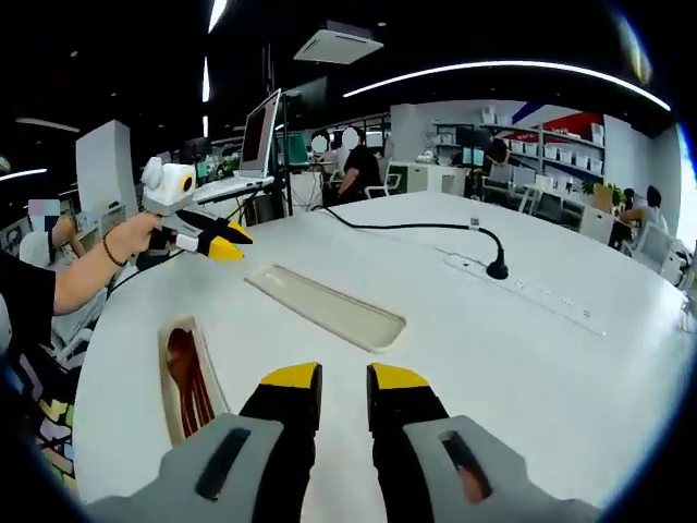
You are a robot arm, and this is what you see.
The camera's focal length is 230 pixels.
(1) the camera and the utensils at pixel (191, 394) more than 4 inches apart? Write 1 for yes and 0 for no.
Solution: 1
(2) What distance separates the black power plug at pixel (496, 265) from the camera?
Solution: Roughly 11 inches
(3) Is the spot at (317, 83) in front of the case at pixel (174, 377), as seen from the camera? Write 1 for yes and 0 for no.
Solution: 0
(4) How far is the spot at (328, 240) from me, looking through this camera?
Solution: Roughly 18 inches
(5) Quick one: depth of the lid at pixel (327, 307)?
Solution: Roughly 10 inches
(6) From this vantage point, how far off is the spot at (208, 105)?
Solution: Roughly 138 inches
